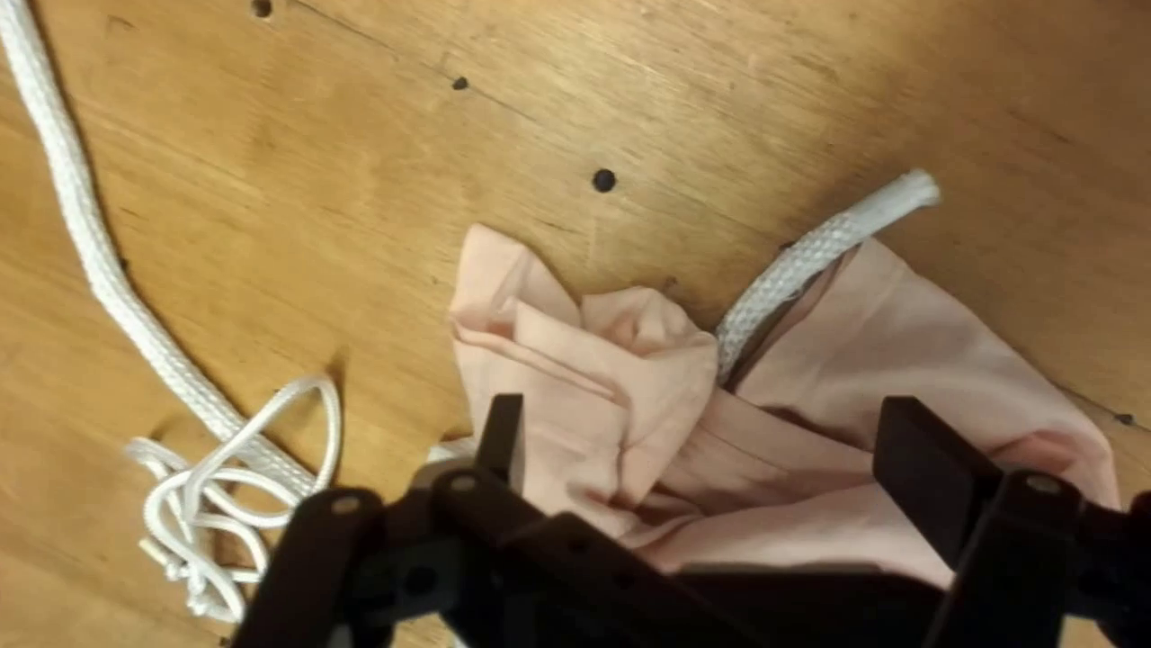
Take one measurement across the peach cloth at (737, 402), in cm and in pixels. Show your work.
Actual size ≈ 23.0 cm
Opposite edges: (464, 388), (1090, 422)
Apparent size = √((1090 - 464)² + (422 - 388)²) = 627 px
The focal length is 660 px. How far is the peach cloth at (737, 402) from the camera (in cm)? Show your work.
Depth = focal length · actual size / apparent size = 660 · 23.0 / 627 = 24.2 cm
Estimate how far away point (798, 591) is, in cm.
9.1
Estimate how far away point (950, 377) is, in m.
0.240
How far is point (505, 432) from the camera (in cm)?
13.4
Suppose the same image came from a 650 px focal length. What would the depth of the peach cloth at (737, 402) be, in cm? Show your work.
Depth = focal length · actual size / apparent size = 650 · 23.0 / 627 = 23.8 cm
